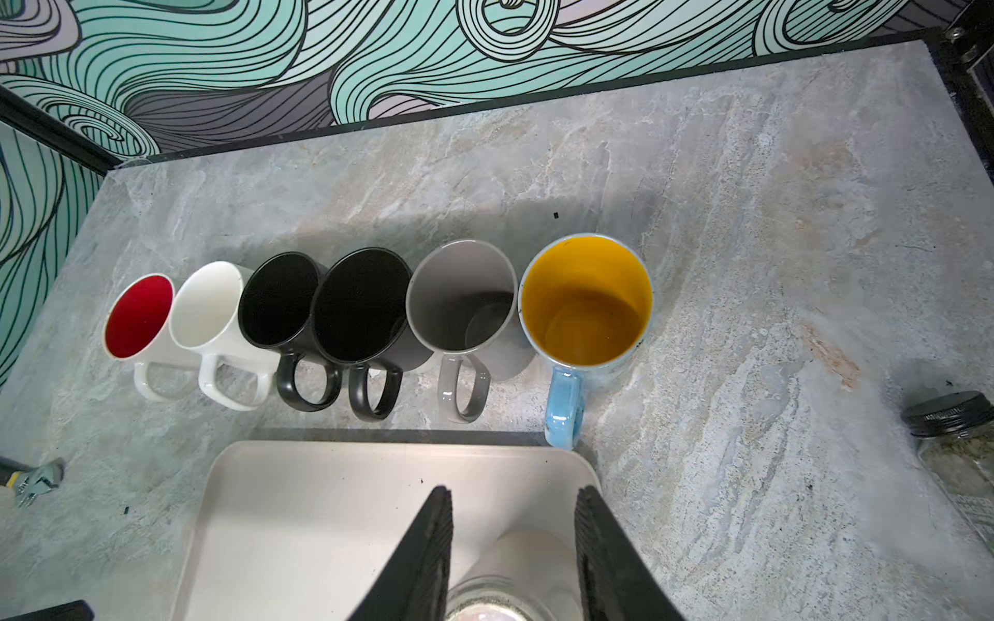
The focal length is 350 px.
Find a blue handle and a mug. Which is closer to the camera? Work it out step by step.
Blue handle: pixel (564, 406), depth ~ 21.2 cm
Mug: pixel (443, 305), depth ~ 29.0 cm
Compare the depths: 21.2 < 29.0
Answer: blue handle
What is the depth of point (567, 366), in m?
0.208
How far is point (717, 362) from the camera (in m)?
0.295
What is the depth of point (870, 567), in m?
0.234
